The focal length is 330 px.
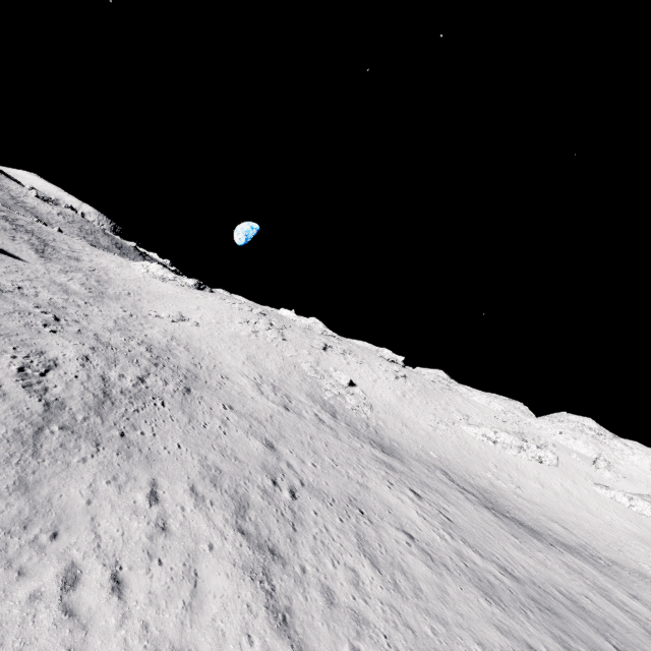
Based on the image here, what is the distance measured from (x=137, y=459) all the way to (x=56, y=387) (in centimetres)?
549

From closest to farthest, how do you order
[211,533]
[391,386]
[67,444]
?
[211,533] → [67,444] → [391,386]

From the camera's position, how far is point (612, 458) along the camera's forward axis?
48.1 meters

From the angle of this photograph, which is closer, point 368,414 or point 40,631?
point 40,631

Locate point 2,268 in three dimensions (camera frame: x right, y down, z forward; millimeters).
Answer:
(-27843, -4955, 28062)

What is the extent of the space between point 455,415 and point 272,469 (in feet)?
122

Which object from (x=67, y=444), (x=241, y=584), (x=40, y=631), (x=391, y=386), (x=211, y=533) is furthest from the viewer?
(x=391, y=386)

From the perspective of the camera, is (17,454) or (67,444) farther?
(67,444)

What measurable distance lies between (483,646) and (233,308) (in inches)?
1880

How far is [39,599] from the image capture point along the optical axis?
23.1 ft

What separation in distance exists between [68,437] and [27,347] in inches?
303

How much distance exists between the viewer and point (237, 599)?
9070 mm

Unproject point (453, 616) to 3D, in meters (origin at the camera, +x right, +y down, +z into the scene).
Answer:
(4.64, 10.59, 11.83)

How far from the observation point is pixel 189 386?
21.5m

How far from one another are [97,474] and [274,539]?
6492 mm

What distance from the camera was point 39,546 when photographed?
801cm

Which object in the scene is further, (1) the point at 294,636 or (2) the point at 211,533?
(2) the point at 211,533

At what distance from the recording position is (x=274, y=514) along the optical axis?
13109 mm

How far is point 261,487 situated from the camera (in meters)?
14.4

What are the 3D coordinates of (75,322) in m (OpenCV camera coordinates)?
(-18.03, -0.18, 23.50)

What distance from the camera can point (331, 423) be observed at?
92.6 ft

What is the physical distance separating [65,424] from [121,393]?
412 cm

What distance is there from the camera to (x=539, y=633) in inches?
502
